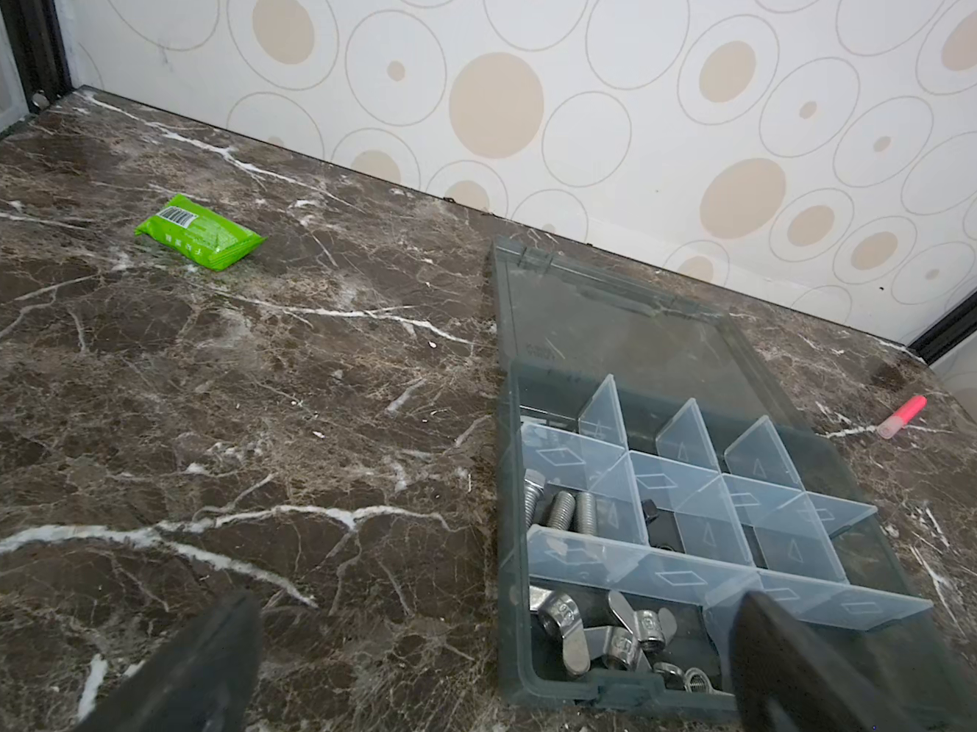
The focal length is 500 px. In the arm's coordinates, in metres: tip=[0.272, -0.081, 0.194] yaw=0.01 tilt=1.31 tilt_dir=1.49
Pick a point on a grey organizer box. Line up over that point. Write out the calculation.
Grey organizer box: at (555, 692)
Spot straight below the gripper: below the picture
Gap right in the picture: about 0.085 m
Gap up in the picture: about 0.031 m
Picture right, in the arm's axes = (cos(yaw), sin(yaw)) = (cos(0.01), sin(0.01)) = (1.000, 0.010)
Picture up, in the arm's axes = (-sin(yaw), cos(yaw)) = (-0.010, 1.000)
Move = gap right * picture right + gap up * picture up = 0.085 * (1.000, 0.010) + 0.031 * (-0.010, 1.000) = (0.085, 0.032) m
New position = tip + move = (0.272, -0.081) + (0.085, 0.032) = (0.357, -0.049) m
Length of the move = sqrt(0.085^2 + 0.032^2) = 0.091 m
Lined up already (within 0.02 m)? 0.091 >= 0.02, so no
